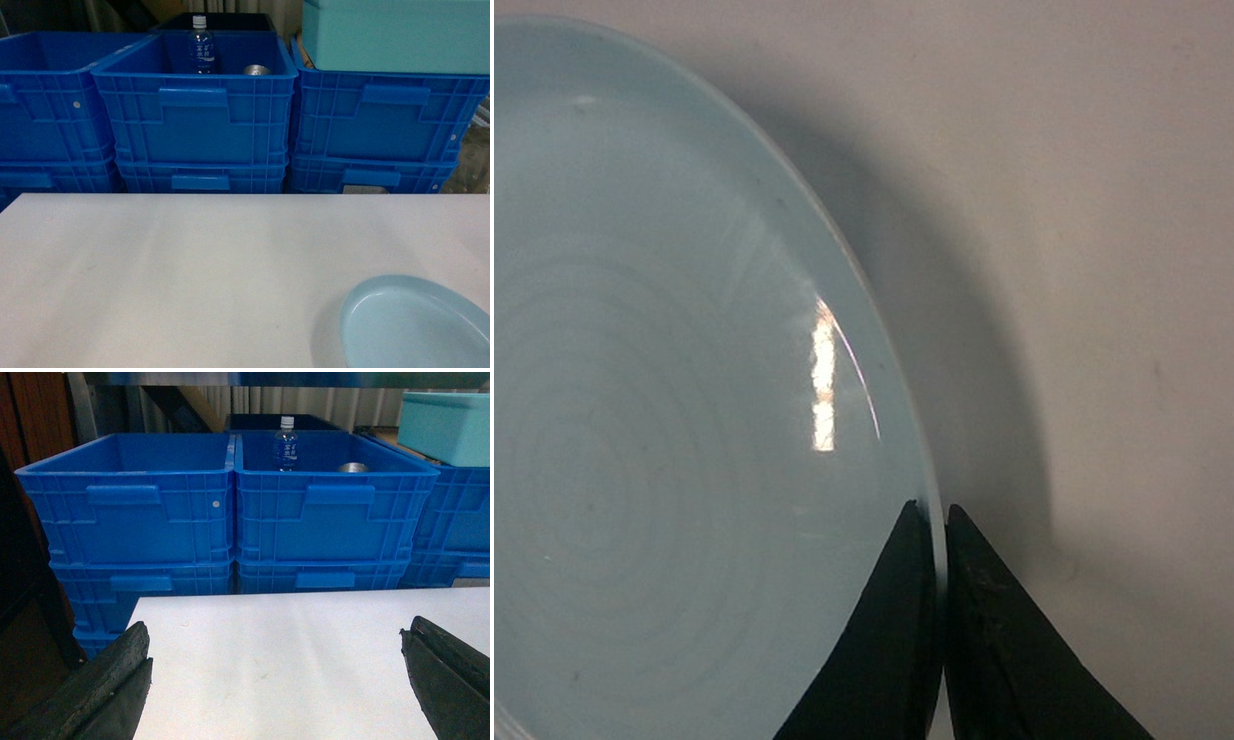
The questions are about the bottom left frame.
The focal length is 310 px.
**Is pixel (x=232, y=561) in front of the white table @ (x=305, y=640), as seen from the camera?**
No

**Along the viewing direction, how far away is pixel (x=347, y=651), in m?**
Roughly 0.430 m.

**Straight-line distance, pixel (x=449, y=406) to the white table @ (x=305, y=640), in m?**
Approximately 0.434 m.

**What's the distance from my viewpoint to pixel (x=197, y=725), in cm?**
Pixel (x=197, y=725) sits about 33.4 cm away.

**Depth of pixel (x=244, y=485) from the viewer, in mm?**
I'd estimate 461 mm.

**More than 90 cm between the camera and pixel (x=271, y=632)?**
No

